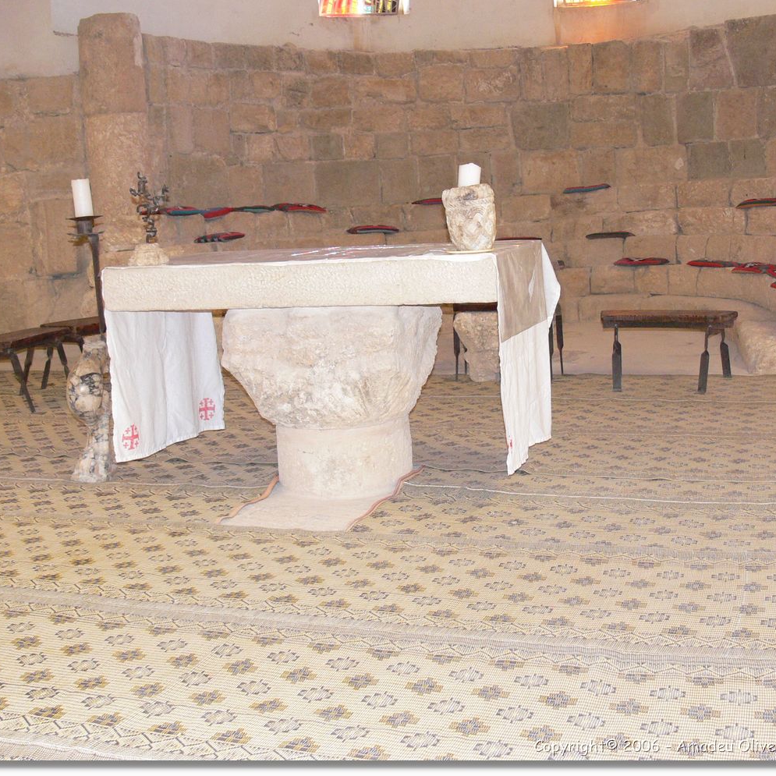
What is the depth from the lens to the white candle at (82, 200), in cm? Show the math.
Edge pixels: (79, 178), (84, 217)
True size across the view ≈ 18.3 cm
Size in the image = √((84 − 79)² + (217 − 178)²) = 39 px
Focal length ≈ 1180 px
Depth = focal length × true size ÷ size in the image = 1180 × 18.3 ÷ 39 = 553.7 cm
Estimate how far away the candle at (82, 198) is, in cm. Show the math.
Edge pixels: (80, 178), (84, 217)
True size across the view ≈ 18.3 cm
Size in the image = √((84 − 80)² + (217 − 178)²) = 39 px
Depth = focal length × true size ÷ size in the image = 1180 × 18.3 ÷ 39 = 553.7 cm
